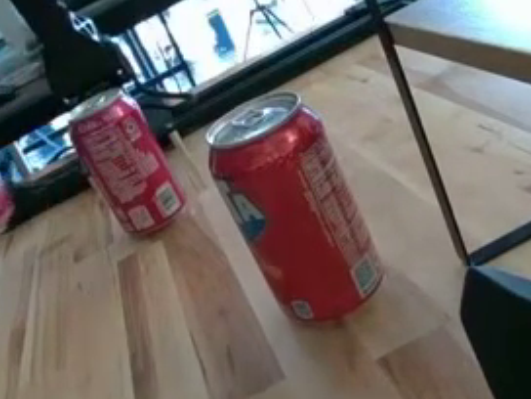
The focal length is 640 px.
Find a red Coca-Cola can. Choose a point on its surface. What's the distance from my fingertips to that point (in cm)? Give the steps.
Where the fingertips would meet: at (247, 291), depth ≈ 10.9 cm
Red Coca-Cola can: at (274, 161), depth ≈ 31.6 cm
Forward = object depth − fingertip depth = 31.6 − 10.9 = 20.7 cm
Right of the fingertips ≈ 3.3 cm
Down from the fingertips ≈ -2.9 cm
Total distance = √(forward² + right² + down²) = √(20.7² + 3.3² + (-2.9)²) = 21.2 cm
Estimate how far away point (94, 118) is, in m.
0.53
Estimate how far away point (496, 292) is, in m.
0.10
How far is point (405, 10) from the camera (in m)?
0.29
